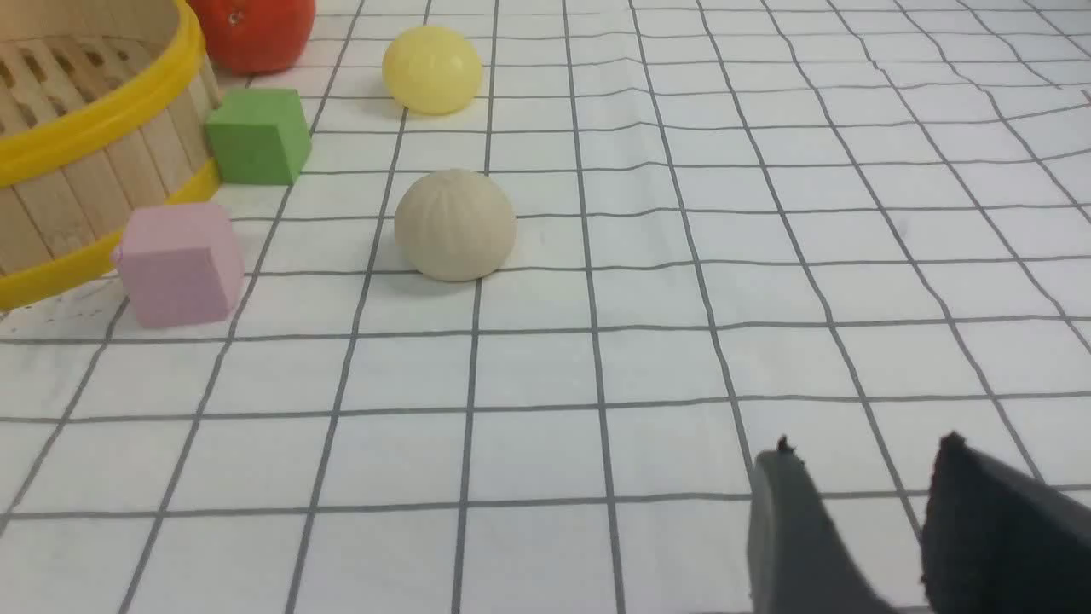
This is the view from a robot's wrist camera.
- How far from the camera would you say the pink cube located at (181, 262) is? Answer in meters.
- The camera is 0.293 meters from the pink cube located at (181, 262).
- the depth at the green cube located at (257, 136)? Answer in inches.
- Looks like 14.5 inches.
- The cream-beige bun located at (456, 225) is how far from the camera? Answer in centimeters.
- Approximately 31.3 centimeters.
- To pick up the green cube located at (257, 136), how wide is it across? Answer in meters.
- Approximately 0.050 meters.
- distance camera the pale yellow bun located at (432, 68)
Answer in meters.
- It's 0.418 meters away.
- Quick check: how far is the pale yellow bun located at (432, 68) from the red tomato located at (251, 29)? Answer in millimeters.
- Just about 111 millimeters.
